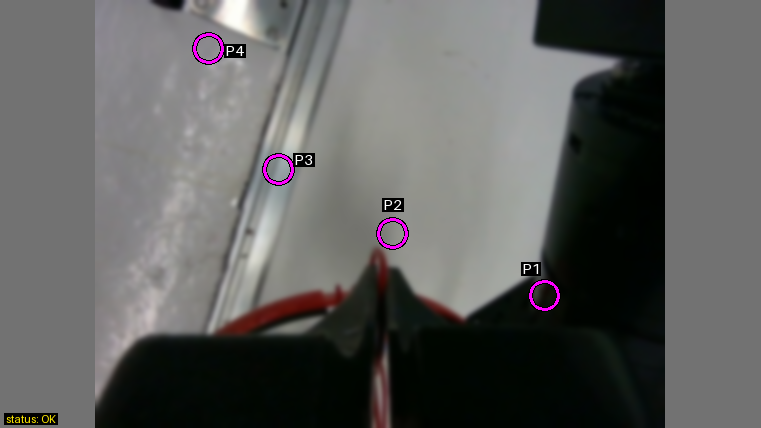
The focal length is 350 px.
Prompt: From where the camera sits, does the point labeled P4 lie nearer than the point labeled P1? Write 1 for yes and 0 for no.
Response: 0

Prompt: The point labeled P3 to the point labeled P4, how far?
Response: 11.6 centimetres.

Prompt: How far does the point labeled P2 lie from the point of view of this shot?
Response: 36.5 centimetres.

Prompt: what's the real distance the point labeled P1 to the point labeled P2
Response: 26.0 centimetres.

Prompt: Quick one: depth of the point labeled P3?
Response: 32.4 centimetres.

